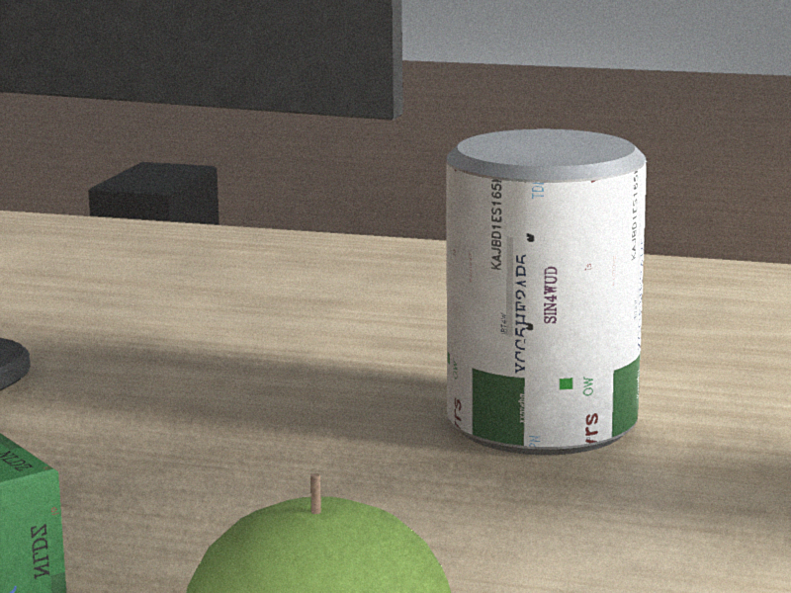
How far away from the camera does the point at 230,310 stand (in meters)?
0.854

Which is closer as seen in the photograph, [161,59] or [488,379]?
[161,59]

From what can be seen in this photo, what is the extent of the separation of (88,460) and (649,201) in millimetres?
2973

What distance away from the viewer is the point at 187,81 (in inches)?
24.24

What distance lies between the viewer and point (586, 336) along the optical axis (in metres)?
0.660

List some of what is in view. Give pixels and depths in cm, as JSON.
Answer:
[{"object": "can", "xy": [544, 289], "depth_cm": 65.3}]

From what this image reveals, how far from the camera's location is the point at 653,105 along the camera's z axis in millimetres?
4528

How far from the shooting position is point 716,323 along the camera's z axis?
0.827 meters

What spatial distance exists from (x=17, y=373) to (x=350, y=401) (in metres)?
0.142

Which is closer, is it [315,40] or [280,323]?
[315,40]

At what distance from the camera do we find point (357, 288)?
888 mm

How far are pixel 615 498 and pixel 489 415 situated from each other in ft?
0.206

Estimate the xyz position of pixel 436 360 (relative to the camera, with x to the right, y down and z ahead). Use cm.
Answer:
(1.8, 2.7, 78.2)

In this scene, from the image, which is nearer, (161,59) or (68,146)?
(161,59)

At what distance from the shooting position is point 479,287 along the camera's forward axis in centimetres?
66.3

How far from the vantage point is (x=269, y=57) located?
0.601 meters

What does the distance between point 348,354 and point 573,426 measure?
0.496 feet

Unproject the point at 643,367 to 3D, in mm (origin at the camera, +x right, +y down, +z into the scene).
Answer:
(105, 30, 770)
